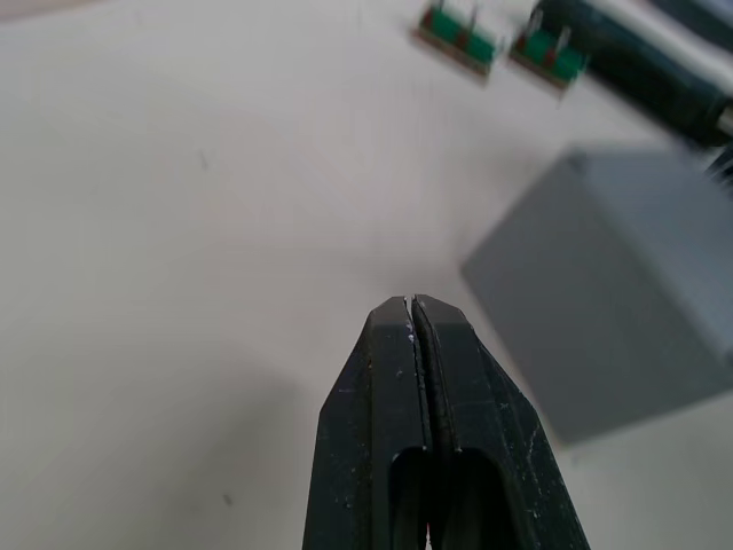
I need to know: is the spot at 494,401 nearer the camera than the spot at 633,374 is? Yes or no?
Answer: yes
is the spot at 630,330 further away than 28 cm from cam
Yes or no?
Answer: no
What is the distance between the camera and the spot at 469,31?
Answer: 24.8 cm
